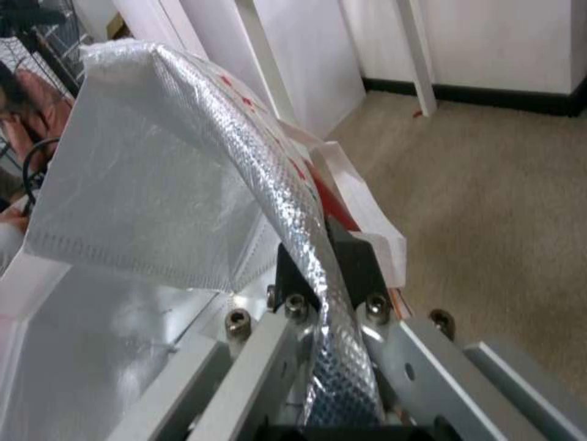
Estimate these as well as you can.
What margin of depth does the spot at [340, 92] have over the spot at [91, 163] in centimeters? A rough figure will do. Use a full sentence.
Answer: Compared with the spot at [91, 163], the spot at [340, 92] is farther from the lens by 126 centimetres.
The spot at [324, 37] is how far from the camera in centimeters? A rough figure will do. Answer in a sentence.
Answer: The distance between the camera and the spot at [324, 37] comes out to 135 centimetres.
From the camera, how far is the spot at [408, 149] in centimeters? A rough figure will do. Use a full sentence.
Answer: From the viewpoint of this photo, the spot at [408, 149] is 108 centimetres away.
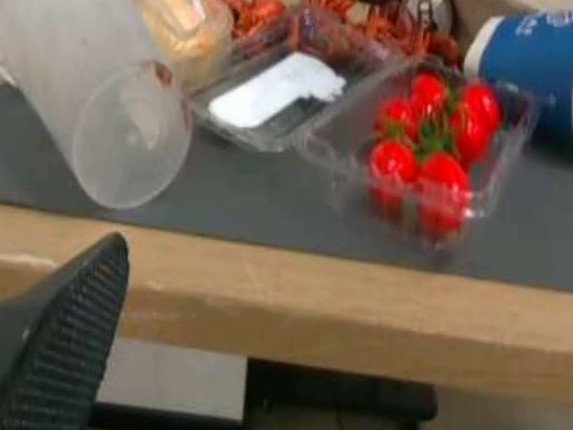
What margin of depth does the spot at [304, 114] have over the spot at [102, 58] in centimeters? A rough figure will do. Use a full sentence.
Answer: Compared with the spot at [102, 58], the spot at [304, 114] is farther from the lens by 11 centimetres.
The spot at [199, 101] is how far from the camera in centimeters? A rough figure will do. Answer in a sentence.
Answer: The distance between the camera and the spot at [199, 101] comes out to 32 centimetres.
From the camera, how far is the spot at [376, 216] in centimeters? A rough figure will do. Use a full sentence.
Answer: From the viewpoint of this photo, the spot at [376, 216] is 26 centimetres away.
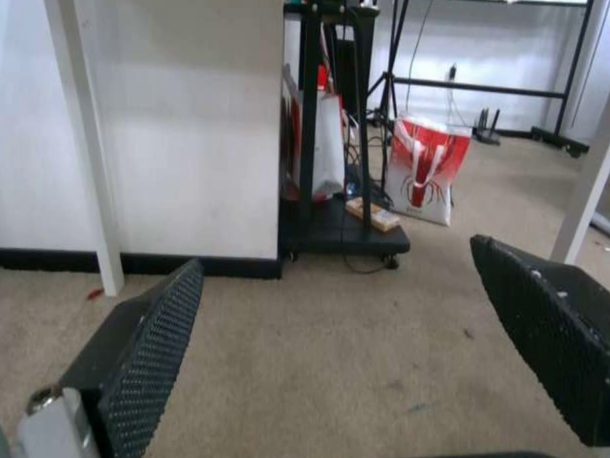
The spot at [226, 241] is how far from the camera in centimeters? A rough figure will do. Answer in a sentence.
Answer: The distance between the camera and the spot at [226, 241] comes out to 91 centimetres.
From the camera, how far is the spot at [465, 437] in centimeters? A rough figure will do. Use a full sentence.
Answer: From the viewpoint of this photo, the spot at [465, 437] is 60 centimetres away.
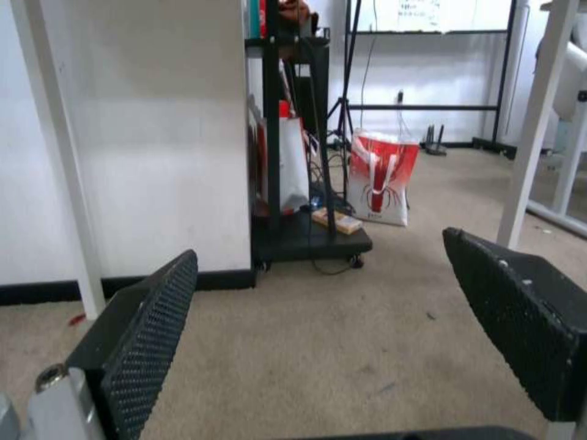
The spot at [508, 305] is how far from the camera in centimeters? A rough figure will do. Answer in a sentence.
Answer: The distance between the camera and the spot at [508, 305] comes out to 8 centimetres.
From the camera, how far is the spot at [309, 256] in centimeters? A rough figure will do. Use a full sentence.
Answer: From the viewpoint of this photo, the spot at [309, 256] is 101 centimetres away.
